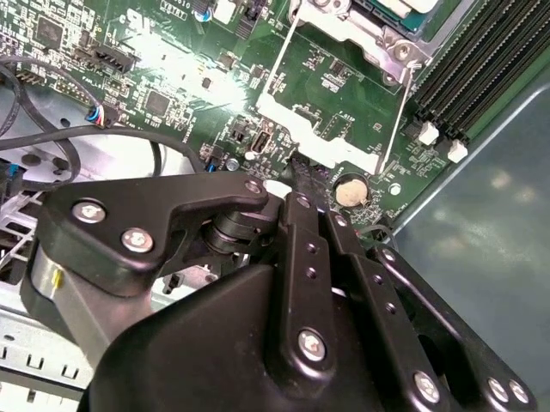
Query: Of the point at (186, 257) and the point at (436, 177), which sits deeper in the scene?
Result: the point at (436, 177)
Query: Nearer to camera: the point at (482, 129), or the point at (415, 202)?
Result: the point at (482, 129)
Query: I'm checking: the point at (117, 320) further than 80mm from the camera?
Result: no
